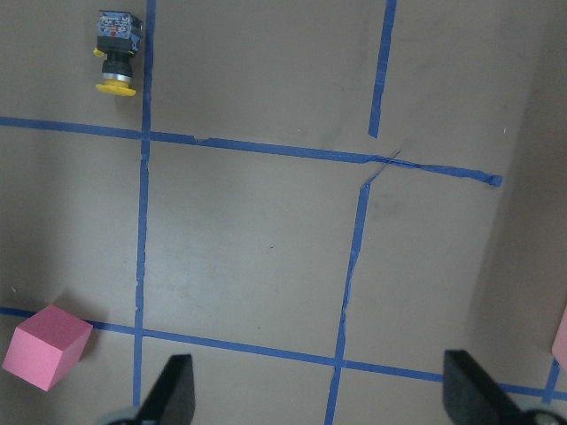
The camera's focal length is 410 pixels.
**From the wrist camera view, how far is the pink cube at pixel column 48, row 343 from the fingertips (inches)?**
15.9 inches

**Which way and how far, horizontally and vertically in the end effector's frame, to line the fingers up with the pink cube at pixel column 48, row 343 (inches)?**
left by 10.8 inches and down by 4.4 inches

